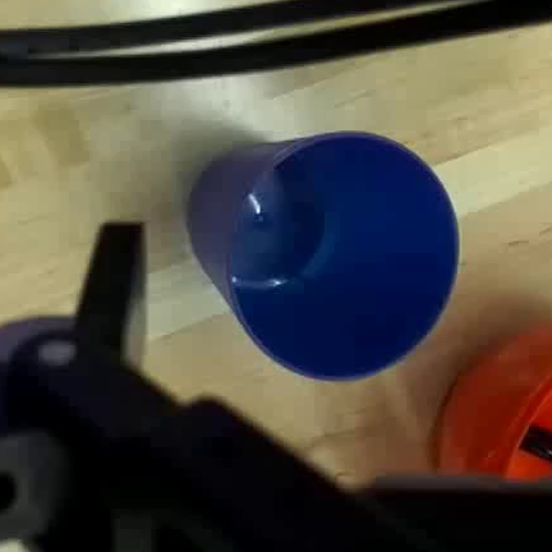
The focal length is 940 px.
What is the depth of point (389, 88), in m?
0.410
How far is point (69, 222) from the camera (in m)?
0.376
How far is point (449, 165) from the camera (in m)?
0.420
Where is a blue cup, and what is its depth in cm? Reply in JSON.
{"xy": [320, 214], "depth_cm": 39.9}
